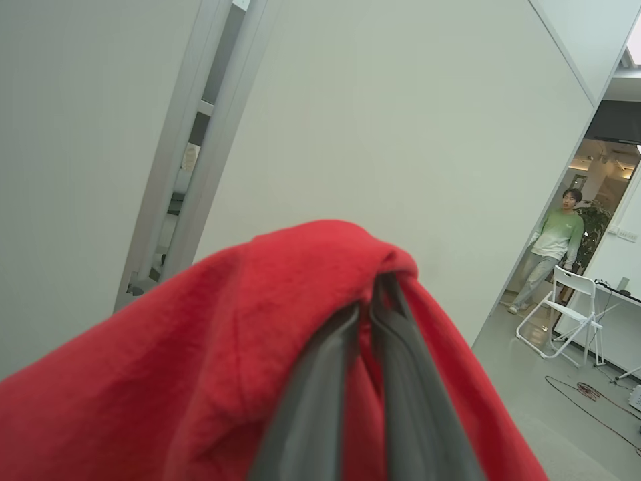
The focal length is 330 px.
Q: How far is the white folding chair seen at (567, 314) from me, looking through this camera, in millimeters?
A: Estimated at 2670 mm.
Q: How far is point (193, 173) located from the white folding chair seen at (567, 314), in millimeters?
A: Approximately 3302 mm.
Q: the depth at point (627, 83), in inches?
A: 108.6 in.
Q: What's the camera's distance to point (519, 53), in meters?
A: Around 0.711 m.
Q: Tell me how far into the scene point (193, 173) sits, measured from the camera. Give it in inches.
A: Roughly 19.6 in from the viewpoint.
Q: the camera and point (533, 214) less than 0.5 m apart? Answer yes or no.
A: No
